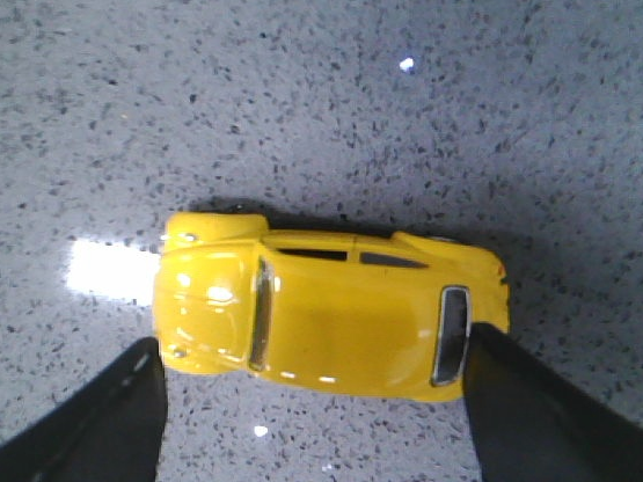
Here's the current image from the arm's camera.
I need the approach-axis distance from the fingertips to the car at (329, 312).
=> ~3.1 centimeters
